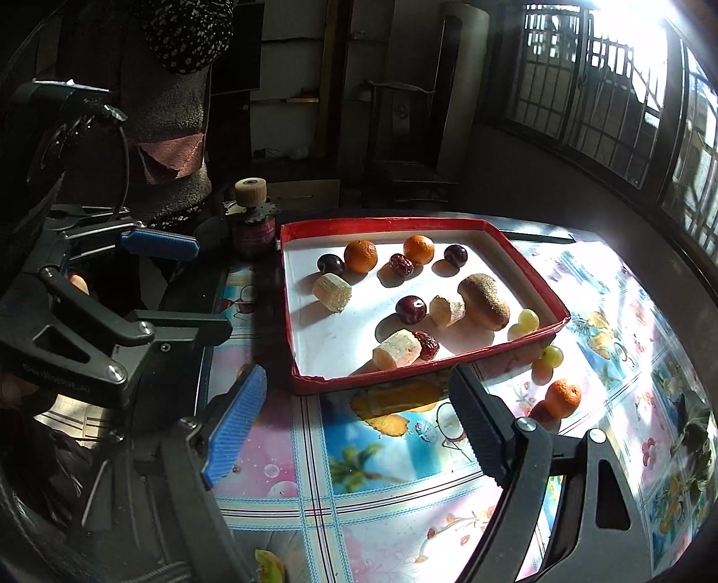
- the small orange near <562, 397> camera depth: 17.3 cm.
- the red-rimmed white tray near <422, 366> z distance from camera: 18.8 cm.
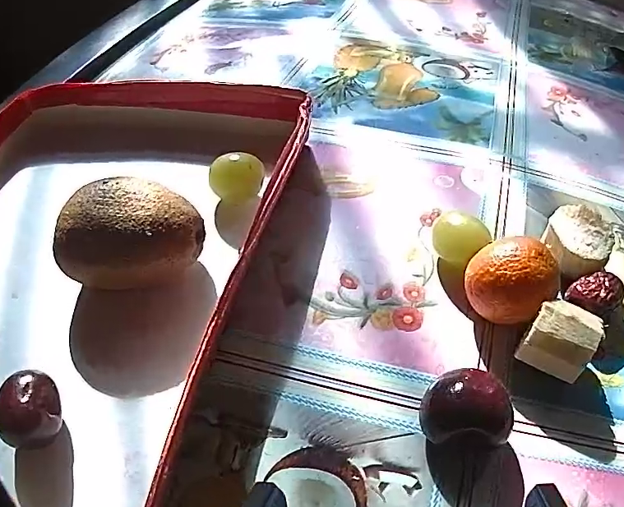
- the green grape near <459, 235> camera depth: 20.1 cm.
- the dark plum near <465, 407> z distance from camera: 14.4 cm.
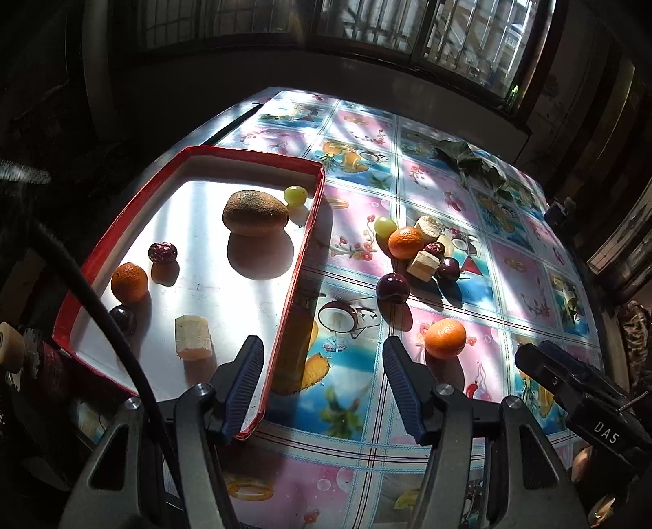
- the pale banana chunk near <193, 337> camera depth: 15.1 cm.
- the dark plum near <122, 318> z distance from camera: 15.1 cm.
